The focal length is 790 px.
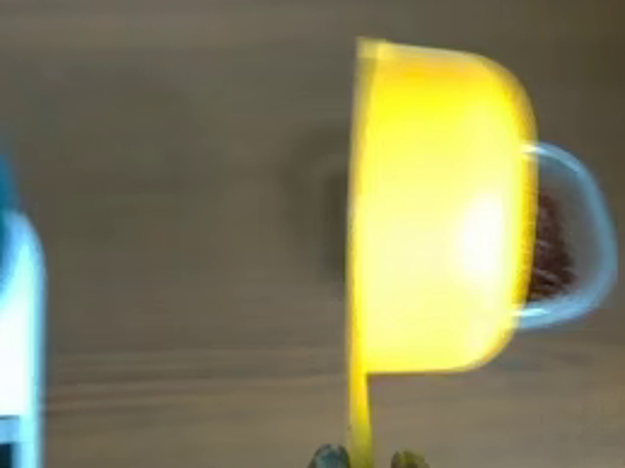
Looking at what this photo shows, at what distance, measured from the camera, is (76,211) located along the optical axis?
0.55 m

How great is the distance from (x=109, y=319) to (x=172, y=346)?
4.5 centimetres

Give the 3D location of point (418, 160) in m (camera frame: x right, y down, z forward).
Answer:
(0.018, -0.012, 0.129)

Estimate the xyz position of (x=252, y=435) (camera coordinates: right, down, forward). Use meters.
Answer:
(-0.036, 0.126, 0.500)

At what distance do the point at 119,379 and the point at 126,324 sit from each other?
0.118ft

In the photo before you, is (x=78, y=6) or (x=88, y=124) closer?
(x=88, y=124)

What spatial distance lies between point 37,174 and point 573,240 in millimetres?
372

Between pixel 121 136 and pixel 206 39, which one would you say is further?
pixel 206 39

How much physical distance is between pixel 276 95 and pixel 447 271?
485 mm

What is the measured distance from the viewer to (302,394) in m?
0.51

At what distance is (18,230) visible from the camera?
51.5 centimetres

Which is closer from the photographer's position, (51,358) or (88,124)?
(51,358)

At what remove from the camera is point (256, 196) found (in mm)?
565

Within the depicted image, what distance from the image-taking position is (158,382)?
510mm

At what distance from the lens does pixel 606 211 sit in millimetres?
577

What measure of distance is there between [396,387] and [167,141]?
0.24m

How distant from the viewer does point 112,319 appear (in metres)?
0.52

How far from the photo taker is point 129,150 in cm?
57.3

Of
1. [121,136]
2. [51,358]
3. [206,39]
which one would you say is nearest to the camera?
[51,358]

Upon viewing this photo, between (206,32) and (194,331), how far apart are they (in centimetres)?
24.2

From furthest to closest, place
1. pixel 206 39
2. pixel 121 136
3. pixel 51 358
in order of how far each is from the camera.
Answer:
pixel 206 39, pixel 121 136, pixel 51 358

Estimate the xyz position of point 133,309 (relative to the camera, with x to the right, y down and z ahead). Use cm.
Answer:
(-11.5, 4.9, 52.8)

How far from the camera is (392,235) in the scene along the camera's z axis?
128 mm
